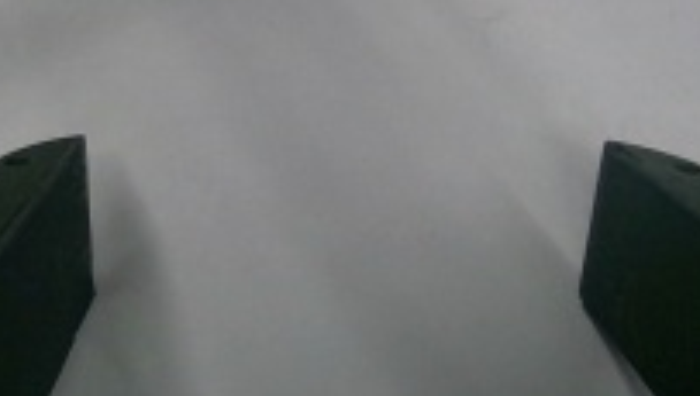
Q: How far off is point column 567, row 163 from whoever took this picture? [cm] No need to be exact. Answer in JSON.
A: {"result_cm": 12}
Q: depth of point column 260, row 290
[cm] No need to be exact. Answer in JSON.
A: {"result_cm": 11}
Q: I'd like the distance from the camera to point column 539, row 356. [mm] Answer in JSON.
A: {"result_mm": 110}
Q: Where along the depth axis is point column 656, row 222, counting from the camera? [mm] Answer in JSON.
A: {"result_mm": 84}
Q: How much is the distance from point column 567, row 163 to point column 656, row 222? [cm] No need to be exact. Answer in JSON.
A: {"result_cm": 4}
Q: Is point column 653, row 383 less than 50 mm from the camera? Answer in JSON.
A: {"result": false}
